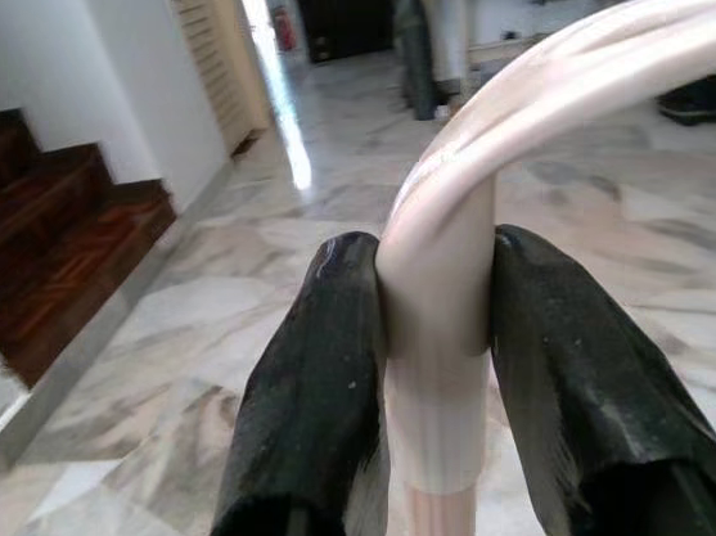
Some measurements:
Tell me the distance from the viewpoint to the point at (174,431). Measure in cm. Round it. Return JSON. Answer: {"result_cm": 116}
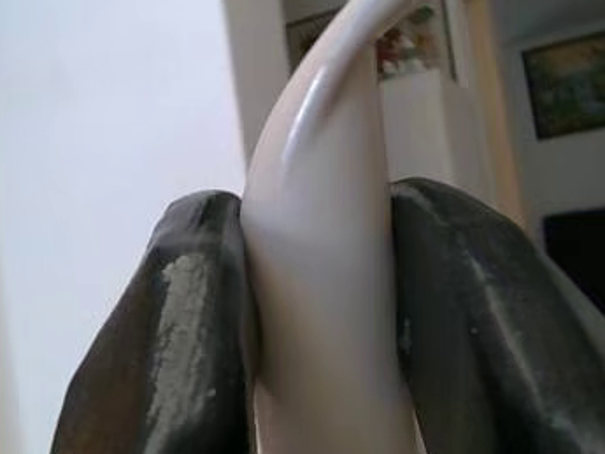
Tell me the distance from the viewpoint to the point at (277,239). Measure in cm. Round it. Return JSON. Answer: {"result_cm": 8}
